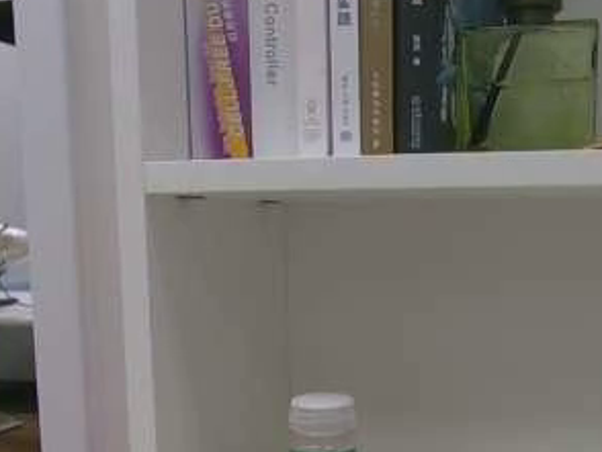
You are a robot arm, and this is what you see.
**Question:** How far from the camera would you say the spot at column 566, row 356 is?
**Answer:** 0.632 metres.

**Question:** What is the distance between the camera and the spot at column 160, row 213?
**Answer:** 0.499 metres.

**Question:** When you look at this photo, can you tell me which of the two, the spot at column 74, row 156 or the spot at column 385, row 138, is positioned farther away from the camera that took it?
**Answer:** The spot at column 74, row 156.

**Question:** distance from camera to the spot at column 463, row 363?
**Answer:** 0.659 metres.

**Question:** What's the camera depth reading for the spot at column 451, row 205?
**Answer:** 0.661 metres.

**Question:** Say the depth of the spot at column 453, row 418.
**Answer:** 0.661 metres.

